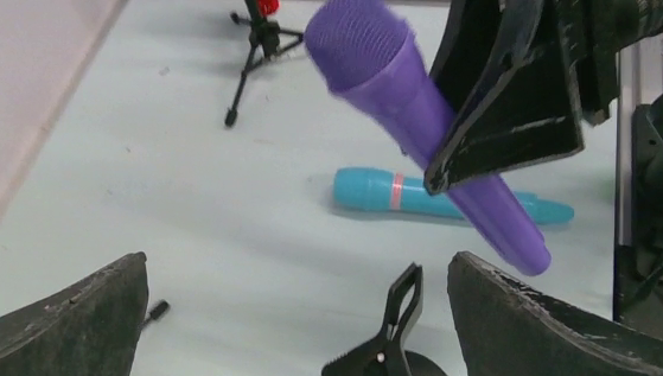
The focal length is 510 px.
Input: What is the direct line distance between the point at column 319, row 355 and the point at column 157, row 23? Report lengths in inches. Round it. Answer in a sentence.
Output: A string stretched from the point at column 319, row 355 to the point at column 157, row 23 would measure 22 in.
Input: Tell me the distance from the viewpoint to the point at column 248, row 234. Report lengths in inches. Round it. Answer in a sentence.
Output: Seen from the camera, the point at column 248, row 234 lies at a depth of 22 in.
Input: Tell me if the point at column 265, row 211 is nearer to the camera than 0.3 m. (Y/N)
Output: N
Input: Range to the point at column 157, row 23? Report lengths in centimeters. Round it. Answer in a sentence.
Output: The camera sees the point at column 157, row 23 at a depth of 77 cm.
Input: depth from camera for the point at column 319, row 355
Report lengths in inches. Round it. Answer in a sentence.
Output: Along the camera's viewing axis, the point at column 319, row 355 is 19 in out.
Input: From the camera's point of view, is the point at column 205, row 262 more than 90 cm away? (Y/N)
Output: N
